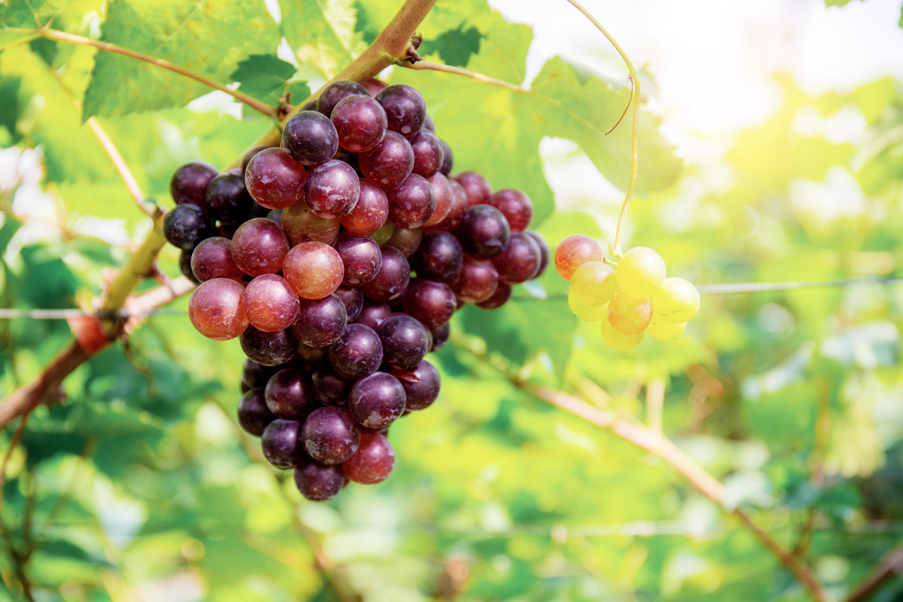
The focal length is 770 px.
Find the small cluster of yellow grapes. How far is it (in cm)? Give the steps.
Pixel: (625, 291)
Edge pixels: (556, 259), (686, 322)
Size in pixels = √((686 - 556)² + (322 - 259)²) = 144 px
Real size ≈ 5.2 cm
Distance from the camera = focal length × real size / size in pixels = 770 × 5.2 / 144 = 27.8 cm
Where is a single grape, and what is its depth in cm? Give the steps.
Pixel: (275, 179)
Edge pixels: (259, 153), (291, 205)
Size in pixels = √((291 - 259)² + (205 - 153)²) = 61 px
Real size ≈ 2.1 cm
Distance from the camera = focal length × real size / size in pixels = 770 × 2.1 / 61 = 26.5 cm
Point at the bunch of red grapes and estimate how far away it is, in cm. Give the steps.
Pixel: (344, 274)
Edge pixels: (301, 491), (398, 87)
Size in pixels = √((398 - 301)² + (491 - 87)²) = 415 px
Real size ≈ 15.4 cm
Distance from the camera = focal length × real size / size in pixels = 770 × 15.4 / 415 = 28.6 cm
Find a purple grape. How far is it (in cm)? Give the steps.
Pixel: (330, 435)
Edge pixels: (317, 408), (344, 460)
Size in pixels = √((344 - 317)² + (460 - 408)²) = 59 px
Real size ≈ 2.2 cm
Distance from the camera = focal length × real size / size in pixels = 770 × 2.2 / 59 = 28.7 cm
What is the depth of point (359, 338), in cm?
27.9
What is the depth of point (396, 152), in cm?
27.1
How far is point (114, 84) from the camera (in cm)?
32.1
